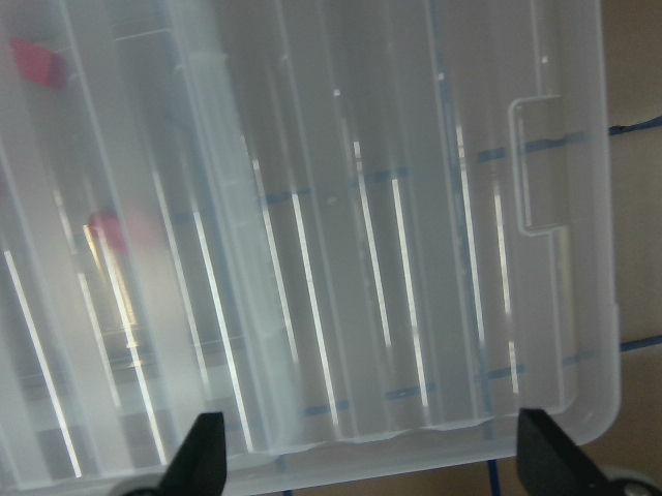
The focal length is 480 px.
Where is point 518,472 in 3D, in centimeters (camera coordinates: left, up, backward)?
(-5.5, -6.9, -14.4)

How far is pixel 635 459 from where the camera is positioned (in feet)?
1.848

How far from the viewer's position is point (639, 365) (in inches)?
21.19

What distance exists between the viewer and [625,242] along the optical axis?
0.507 meters

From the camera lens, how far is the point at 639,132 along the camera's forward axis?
484 mm

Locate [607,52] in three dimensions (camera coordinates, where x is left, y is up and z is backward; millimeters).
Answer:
(-264, 189, -465)

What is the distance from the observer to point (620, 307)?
0.524 meters

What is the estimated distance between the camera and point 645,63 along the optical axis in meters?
0.469

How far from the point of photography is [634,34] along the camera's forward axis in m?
0.463

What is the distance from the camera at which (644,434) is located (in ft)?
1.828

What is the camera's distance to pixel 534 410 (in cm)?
14.0

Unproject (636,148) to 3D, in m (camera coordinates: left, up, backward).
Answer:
(-0.306, 0.099, -0.487)
